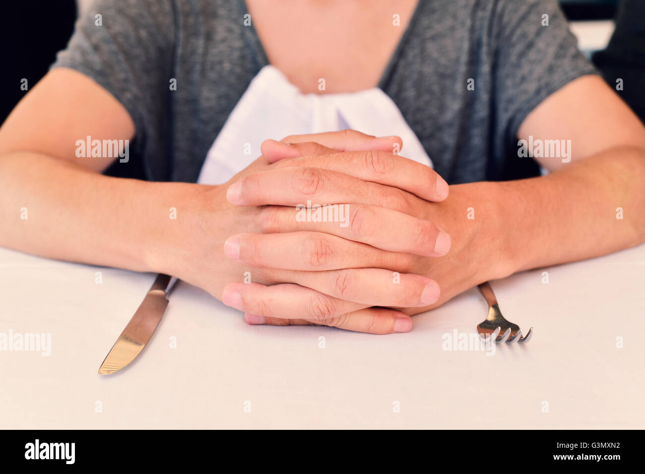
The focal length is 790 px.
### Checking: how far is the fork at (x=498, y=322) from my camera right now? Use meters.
0.41m from the camera.

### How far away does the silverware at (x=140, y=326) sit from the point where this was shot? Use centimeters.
About 41cm from the camera.

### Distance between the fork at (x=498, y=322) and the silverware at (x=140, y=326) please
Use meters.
Roughly 0.19m.

